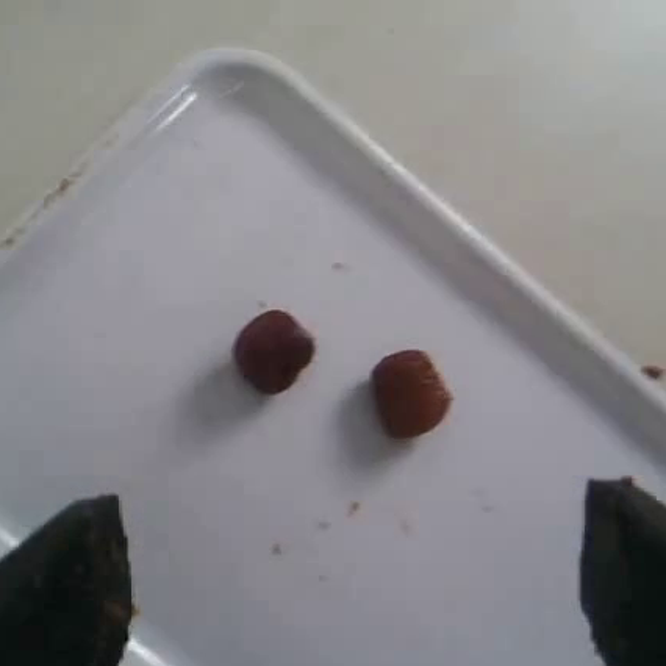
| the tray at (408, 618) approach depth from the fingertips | 11.2 centimetres |
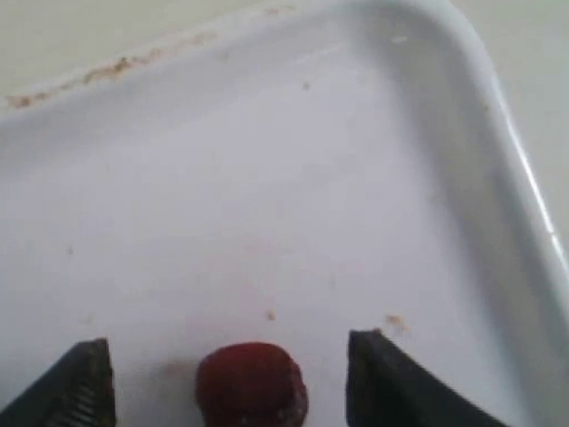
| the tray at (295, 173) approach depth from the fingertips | 4.2 centimetres |
